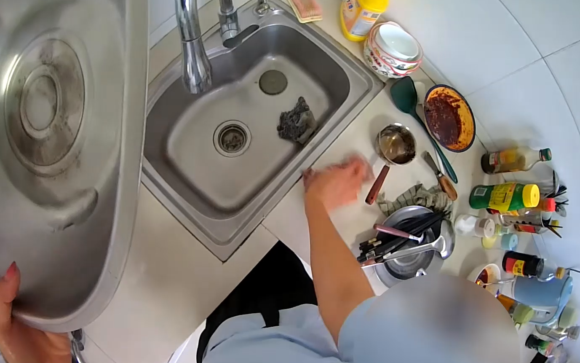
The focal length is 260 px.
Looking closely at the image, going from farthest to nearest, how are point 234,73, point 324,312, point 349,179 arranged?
point 234,73
point 349,179
point 324,312

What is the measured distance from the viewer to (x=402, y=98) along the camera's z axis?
0.580 metres

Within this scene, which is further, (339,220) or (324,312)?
(339,220)

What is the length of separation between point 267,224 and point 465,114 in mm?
611

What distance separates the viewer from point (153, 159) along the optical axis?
64.1 cm

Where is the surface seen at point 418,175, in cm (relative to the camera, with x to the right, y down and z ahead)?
(33.1, -1.9, 61.3)

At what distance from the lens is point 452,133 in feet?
1.944

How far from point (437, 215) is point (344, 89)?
0.402 metres

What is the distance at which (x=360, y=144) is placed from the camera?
58.6 centimetres

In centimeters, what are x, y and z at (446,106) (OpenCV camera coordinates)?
(43.2, -21.4, 60.2)

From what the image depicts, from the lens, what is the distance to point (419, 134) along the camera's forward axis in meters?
0.609

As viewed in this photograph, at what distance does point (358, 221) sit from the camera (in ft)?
1.855

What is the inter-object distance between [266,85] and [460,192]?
0.648m

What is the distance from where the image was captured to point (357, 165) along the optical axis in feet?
1.790

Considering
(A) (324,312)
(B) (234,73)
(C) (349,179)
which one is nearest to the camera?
(A) (324,312)

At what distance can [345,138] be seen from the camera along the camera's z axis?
0.587 metres

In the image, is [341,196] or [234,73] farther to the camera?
[234,73]

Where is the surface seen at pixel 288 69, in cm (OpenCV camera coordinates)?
(-0.5, -35.1, 75.9)

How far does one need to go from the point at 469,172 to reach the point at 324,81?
50.2 cm

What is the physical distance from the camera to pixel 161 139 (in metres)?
0.712

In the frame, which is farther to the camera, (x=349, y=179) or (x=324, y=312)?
(x=349, y=179)

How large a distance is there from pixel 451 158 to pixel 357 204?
1.069 ft

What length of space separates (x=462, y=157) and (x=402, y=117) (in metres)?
0.227
